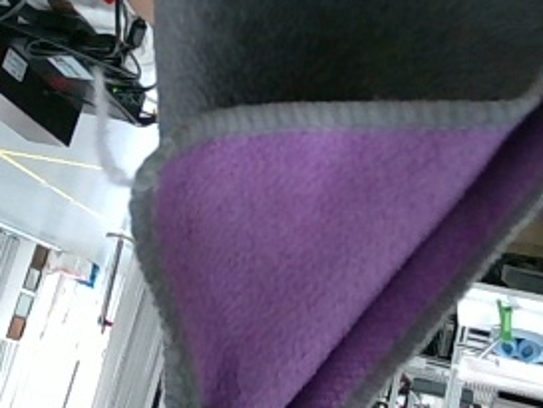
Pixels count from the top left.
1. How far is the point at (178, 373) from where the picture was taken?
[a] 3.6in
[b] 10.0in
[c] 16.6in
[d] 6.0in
[d]
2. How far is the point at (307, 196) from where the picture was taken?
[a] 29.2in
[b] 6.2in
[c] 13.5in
[b]
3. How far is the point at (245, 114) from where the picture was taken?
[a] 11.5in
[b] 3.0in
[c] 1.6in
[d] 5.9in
[d]
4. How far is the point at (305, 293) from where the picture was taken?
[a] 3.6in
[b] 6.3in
[b]
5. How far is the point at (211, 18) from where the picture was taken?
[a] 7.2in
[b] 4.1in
[a]
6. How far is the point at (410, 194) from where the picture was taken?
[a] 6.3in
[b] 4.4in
[a]
